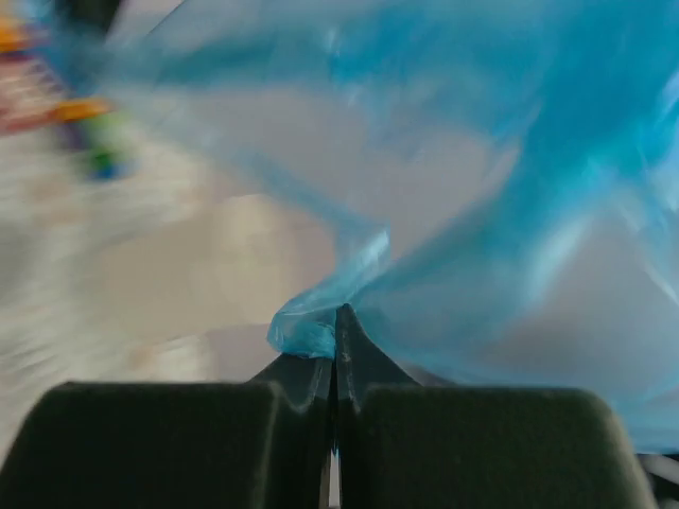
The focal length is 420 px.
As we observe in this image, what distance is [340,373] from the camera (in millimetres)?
86

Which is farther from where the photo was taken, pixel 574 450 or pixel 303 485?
pixel 303 485

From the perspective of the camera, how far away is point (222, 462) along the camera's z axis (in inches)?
1.19

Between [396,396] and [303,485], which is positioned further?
[303,485]

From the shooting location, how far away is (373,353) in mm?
98

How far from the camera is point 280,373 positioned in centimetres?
8.6

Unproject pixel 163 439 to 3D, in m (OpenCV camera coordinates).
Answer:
(-0.013, 0.014, 0.031)

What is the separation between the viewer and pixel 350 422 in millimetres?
44

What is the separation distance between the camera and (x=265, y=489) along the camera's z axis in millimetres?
36

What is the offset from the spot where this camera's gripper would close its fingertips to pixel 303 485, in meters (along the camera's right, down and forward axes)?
(-0.004, 0.014, -0.089)

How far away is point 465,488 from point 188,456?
20 mm

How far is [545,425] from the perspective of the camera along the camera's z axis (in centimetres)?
3.2

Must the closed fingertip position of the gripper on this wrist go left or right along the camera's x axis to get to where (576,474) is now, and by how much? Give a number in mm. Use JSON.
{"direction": "right", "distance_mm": 18}

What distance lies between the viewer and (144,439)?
0.031 meters

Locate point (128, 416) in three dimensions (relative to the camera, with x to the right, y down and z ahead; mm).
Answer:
(-17, 12, 33)

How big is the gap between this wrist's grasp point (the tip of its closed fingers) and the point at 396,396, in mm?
116

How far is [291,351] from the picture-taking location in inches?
3.87

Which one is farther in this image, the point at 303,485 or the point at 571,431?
the point at 303,485

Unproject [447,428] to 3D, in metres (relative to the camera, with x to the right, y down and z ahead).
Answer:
(0.008, 0.013, 0.032)

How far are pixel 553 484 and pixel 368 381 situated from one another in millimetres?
53

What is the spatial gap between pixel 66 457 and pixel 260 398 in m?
0.015
